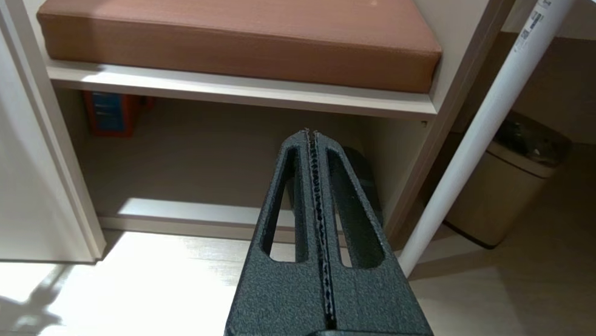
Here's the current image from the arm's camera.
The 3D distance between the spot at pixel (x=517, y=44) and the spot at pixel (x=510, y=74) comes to 4.0 cm.
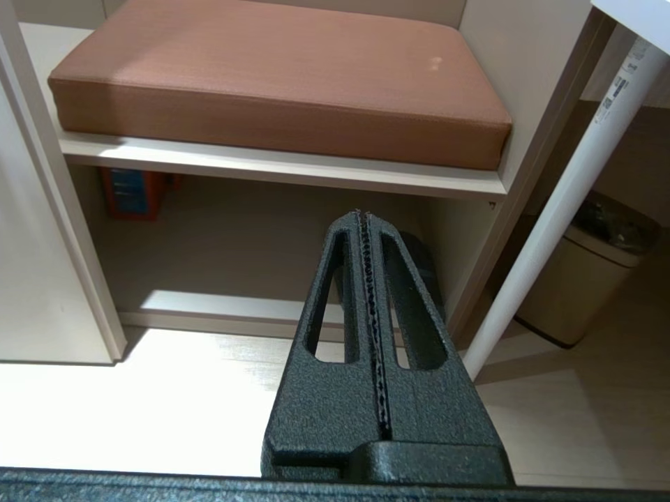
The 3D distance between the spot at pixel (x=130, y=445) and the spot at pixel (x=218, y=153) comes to 51.4 cm.
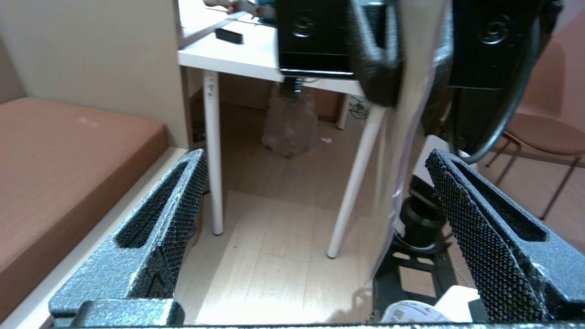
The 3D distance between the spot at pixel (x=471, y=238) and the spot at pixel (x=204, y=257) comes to 111.7 cm.
